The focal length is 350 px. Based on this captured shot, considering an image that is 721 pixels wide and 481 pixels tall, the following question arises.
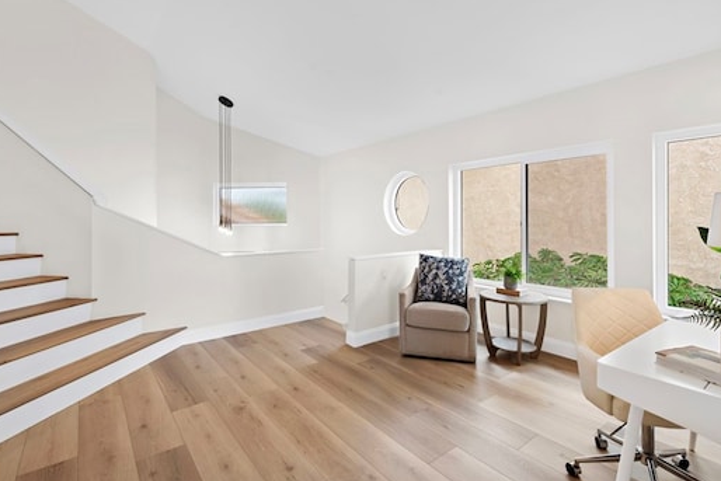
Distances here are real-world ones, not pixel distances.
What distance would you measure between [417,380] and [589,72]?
281 centimetres

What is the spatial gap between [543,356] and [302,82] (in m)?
3.54

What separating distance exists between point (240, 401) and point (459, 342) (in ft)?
5.91

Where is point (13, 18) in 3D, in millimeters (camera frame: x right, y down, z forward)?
(-2970, -1913, 3004)

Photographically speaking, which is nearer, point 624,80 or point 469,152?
point 624,80

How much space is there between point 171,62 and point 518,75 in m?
3.68

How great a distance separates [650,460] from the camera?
161 centimetres

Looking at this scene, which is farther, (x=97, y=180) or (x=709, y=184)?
(x=97, y=180)

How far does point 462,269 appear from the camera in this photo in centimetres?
335

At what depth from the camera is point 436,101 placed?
3.41 meters

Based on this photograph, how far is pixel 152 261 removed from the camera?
3.35m

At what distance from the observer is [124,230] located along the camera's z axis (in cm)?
321

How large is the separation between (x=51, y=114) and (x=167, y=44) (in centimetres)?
125

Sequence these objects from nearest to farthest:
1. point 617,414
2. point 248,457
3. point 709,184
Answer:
point 617,414
point 248,457
point 709,184

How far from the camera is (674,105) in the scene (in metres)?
2.37

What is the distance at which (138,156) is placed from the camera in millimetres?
3851

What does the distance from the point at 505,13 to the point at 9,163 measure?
4132mm

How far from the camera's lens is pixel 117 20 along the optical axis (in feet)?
10.9

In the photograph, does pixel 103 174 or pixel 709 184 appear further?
pixel 103 174

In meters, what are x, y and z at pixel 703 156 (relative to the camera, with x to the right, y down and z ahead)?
(2.46, -0.61, 2.34)

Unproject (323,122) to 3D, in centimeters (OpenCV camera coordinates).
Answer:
(-46, -151, 435)

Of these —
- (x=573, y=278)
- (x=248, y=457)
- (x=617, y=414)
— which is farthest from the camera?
(x=573, y=278)

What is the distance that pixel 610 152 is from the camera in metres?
2.74
